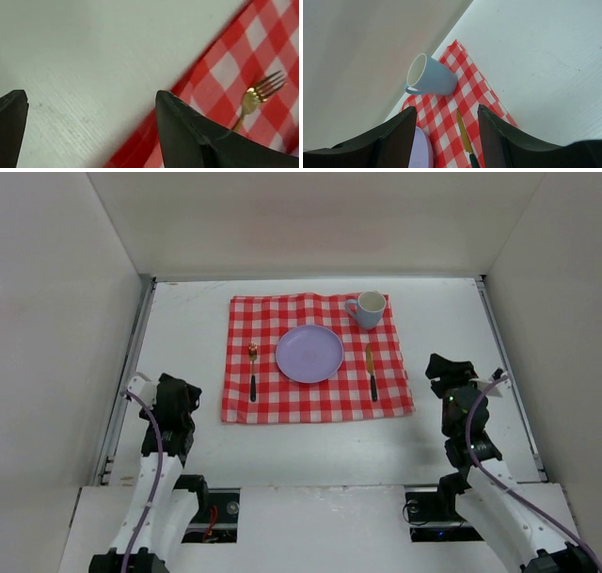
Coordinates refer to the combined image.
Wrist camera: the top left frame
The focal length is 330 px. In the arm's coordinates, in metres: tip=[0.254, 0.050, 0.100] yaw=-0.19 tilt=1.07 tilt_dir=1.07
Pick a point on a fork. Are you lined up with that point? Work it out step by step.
Fork: at (256, 94)
Going straight down, the gripper lands at: (35, 95)
Gap right in the image ~ 0.238 m
Gap up in the image ~ -0.001 m
Image right, in the arm's axes = (cos(yaw), sin(yaw)) = (cos(-0.19), sin(-0.19)) = (0.982, -0.189)
Image up, in the arm's axes = (-sin(yaw), cos(yaw)) = (0.189, 0.982)
Move = gap right * image right + gap up * image up = 0.238 * (0.982, -0.189) + (-0.001) * (0.189, 0.982) = (0.234, -0.046) m
New position = tip + move = (0.254, 0.050) + (0.234, -0.046) = (0.488, 0.004) m
Length of the move = sqrt(0.234**2 + (-0.046)**2) = 0.238 m
Lined up (within 0.02 m)? 0.238 >= 0.02, so no
